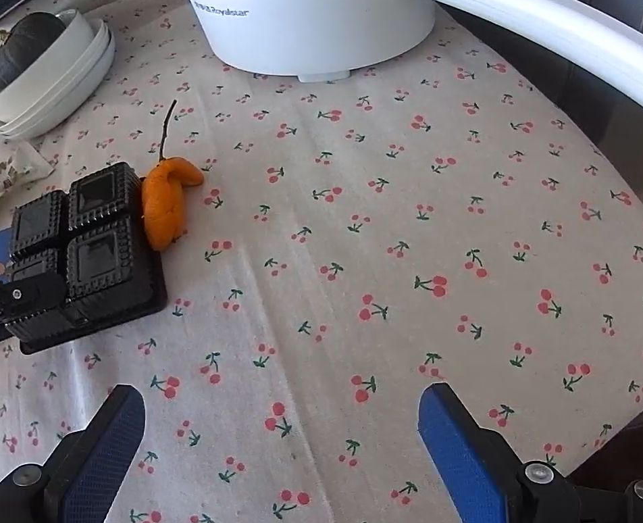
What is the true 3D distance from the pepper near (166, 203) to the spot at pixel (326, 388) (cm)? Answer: About 14.7cm apart.
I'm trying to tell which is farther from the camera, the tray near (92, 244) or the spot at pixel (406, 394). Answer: The farther one is the tray near (92, 244).
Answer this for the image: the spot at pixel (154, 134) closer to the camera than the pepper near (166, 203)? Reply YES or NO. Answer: NO
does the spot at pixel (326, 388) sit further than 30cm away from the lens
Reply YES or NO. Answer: NO
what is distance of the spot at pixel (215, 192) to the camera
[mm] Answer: Close to 271mm.
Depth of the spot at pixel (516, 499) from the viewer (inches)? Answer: 2.6in or so.
